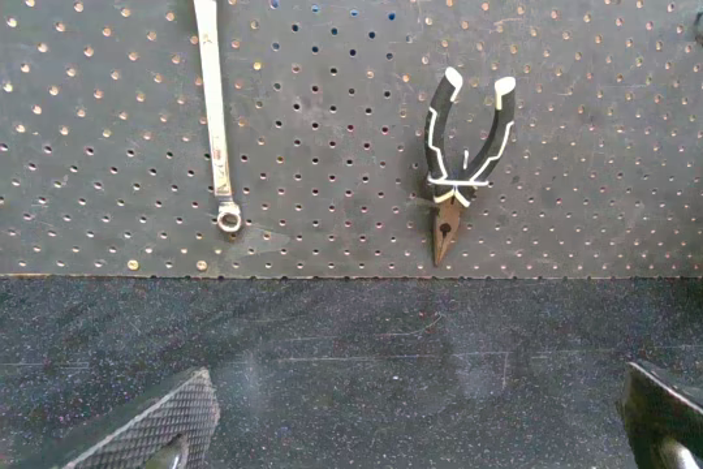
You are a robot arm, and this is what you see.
Question: What is the separation between the fingertips and the pliers at (440, 128)?
Options: 15.5 cm | 22.5 cm
Answer: 22.5 cm

